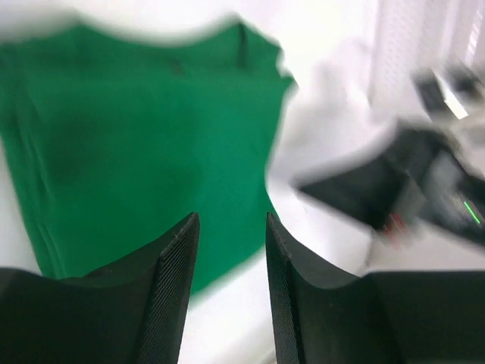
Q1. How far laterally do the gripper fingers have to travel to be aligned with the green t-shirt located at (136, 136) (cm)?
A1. 7 cm to the left

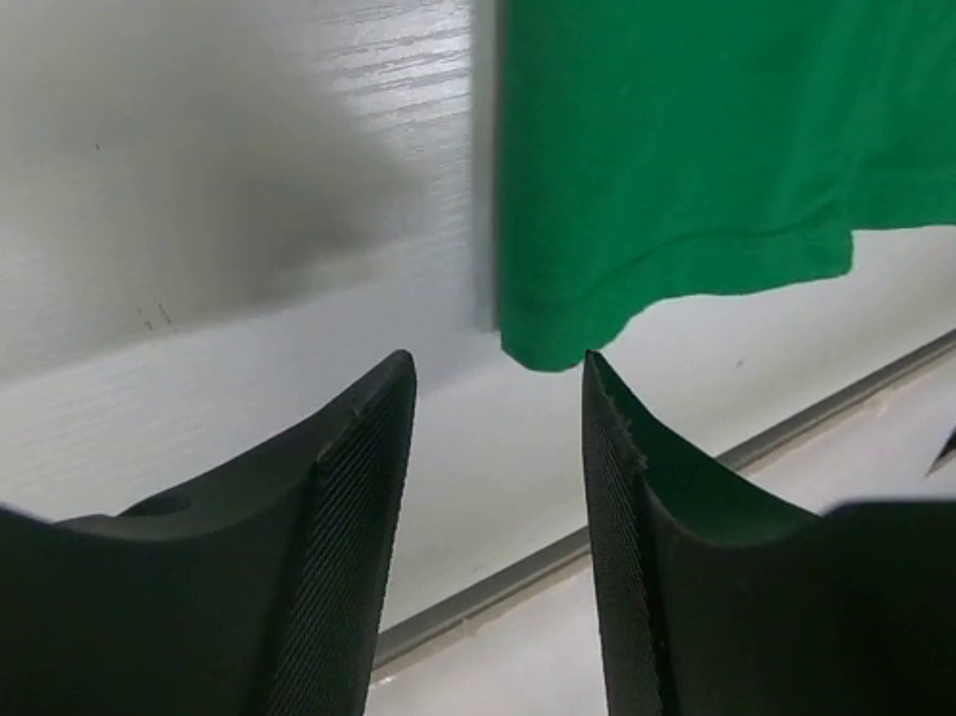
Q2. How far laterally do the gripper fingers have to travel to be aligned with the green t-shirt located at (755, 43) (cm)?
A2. 6 cm to the right

